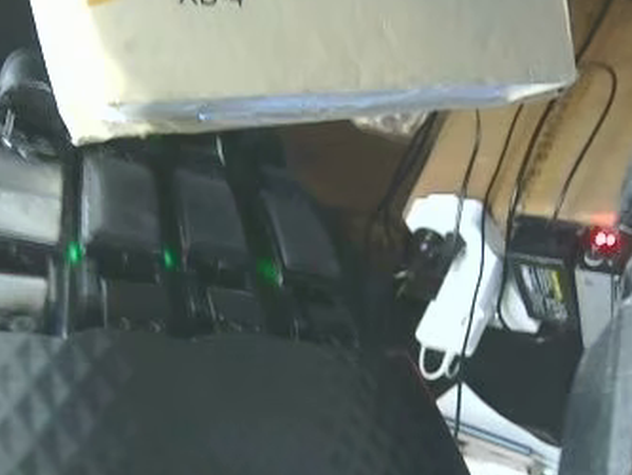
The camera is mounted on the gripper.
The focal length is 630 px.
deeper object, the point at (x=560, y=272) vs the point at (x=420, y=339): The point at (x=420, y=339).
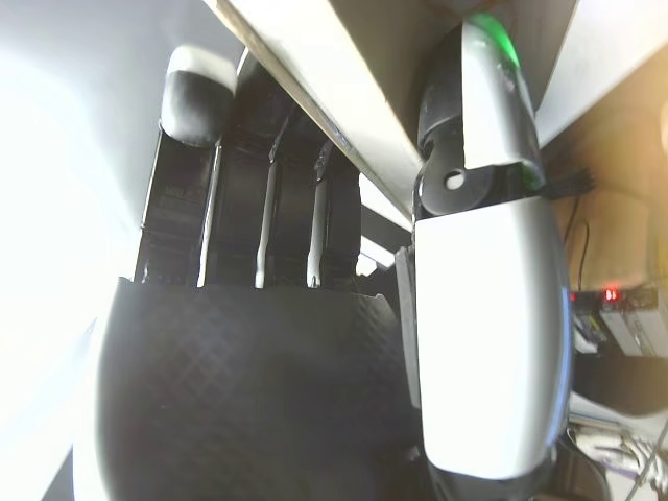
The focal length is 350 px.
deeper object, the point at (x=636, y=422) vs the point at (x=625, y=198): The point at (x=636, y=422).
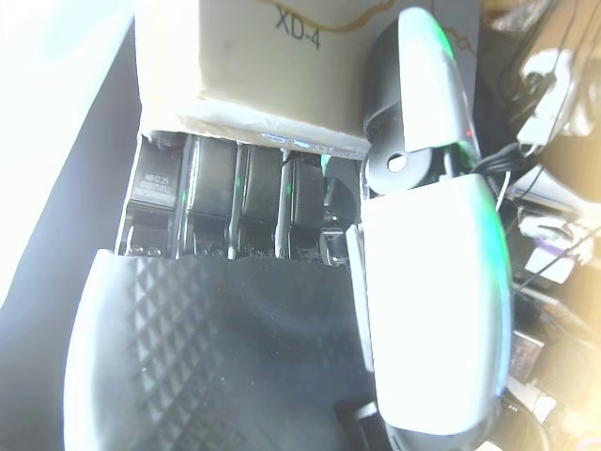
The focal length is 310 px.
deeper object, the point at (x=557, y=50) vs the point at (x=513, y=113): The point at (x=513, y=113).
